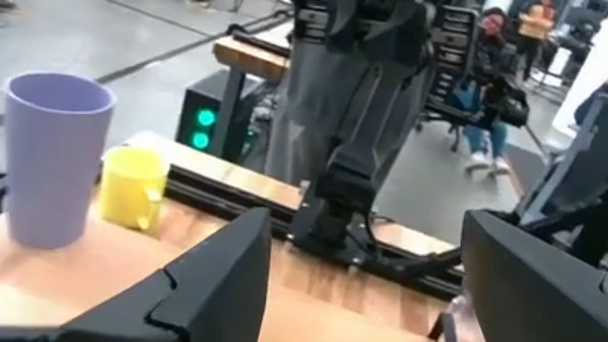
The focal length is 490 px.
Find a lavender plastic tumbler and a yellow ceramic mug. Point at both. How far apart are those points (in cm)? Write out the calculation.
Lavender plastic tumbler: pixel (55, 157), depth ≈ 36.6 cm
Yellow ceramic mug: pixel (133, 177), depth ≈ 63.3 cm
Difference in the image plane ≈ 5.7 cm
Depth difference = 63.3 - 36.6 = 26.7 cm
Straight-line distance = √(difference in the image plane² + depth difference²) = √(5.7² + 26.7²) = 27.3 cm
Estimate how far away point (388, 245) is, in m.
0.795
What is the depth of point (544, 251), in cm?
8.3
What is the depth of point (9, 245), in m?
0.401
